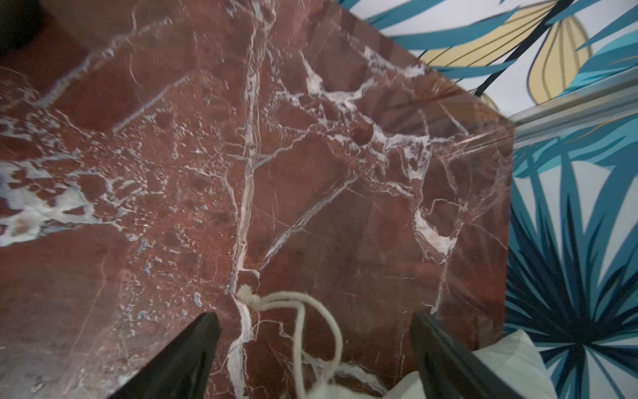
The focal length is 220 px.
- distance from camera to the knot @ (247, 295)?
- 17.8 centimetres
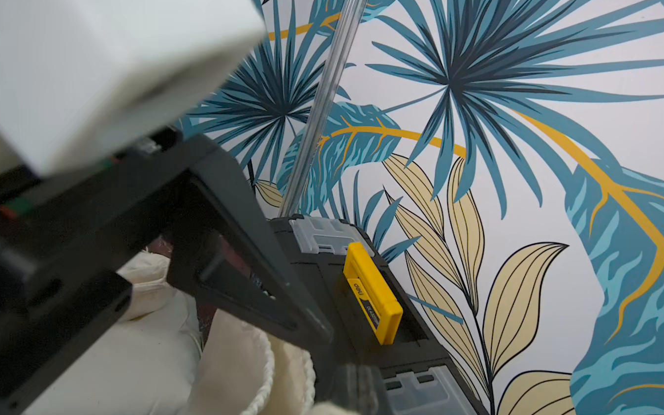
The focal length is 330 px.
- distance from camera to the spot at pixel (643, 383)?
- 38.3 centimetres
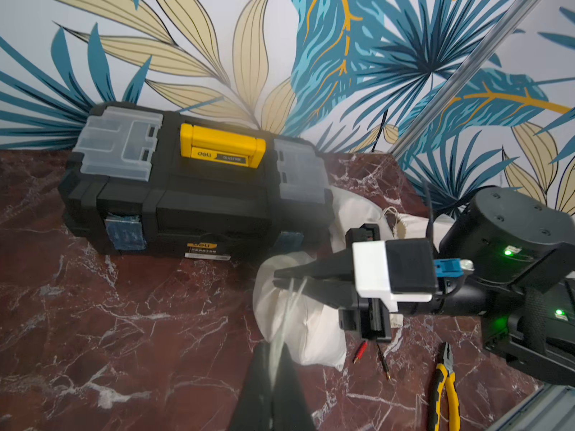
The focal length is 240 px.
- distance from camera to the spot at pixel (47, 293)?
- 35.3 centimetres
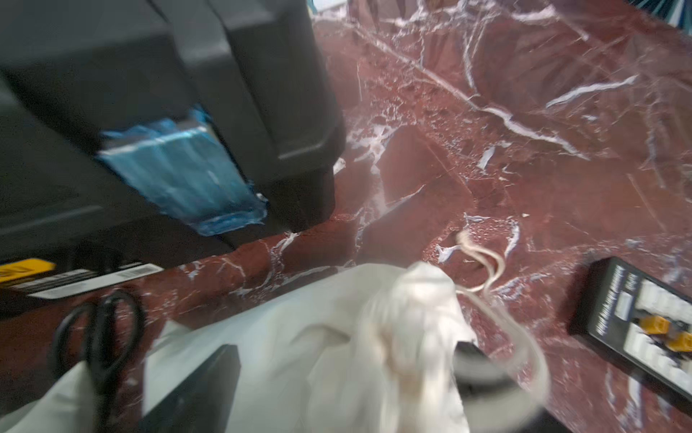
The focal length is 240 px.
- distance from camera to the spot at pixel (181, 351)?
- 14.5 centimetres
